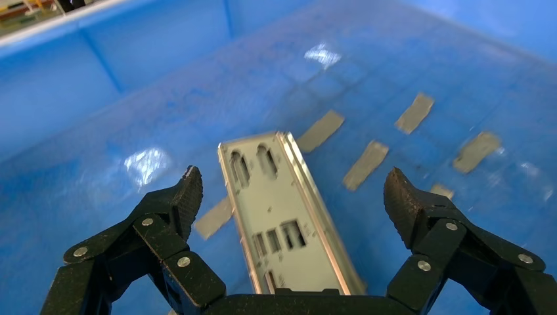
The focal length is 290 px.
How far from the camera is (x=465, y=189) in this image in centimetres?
18.2

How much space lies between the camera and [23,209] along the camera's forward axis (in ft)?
0.613

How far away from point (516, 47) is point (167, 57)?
327 mm

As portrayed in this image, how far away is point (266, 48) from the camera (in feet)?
0.906

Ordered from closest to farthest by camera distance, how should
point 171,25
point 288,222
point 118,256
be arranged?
point 118,256, point 288,222, point 171,25

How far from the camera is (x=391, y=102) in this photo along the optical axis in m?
0.230

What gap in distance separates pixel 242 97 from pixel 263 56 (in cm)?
5.7

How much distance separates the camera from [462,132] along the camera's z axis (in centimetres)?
21.0

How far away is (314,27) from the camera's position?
0.296 metres

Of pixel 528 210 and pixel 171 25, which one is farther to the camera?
pixel 171 25

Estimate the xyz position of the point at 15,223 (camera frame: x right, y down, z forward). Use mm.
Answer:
(-169, 40, 181)

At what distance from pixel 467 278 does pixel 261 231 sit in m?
0.096

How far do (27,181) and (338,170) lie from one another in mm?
217

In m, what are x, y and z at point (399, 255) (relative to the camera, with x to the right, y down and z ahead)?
(0.068, 0.053, 0.160)

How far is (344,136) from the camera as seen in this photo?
0.211 m

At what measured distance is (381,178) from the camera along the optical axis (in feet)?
0.621

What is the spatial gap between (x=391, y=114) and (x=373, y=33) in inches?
4.47

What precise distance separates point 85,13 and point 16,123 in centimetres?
9.3

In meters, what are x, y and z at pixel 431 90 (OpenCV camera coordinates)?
(0.127, -0.058, 0.236)

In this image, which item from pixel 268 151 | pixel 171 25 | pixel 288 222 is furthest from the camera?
pixel 171 25

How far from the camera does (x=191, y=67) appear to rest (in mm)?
263

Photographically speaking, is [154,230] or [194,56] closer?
[154,230]

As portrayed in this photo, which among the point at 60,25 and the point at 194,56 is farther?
the point at 194,56
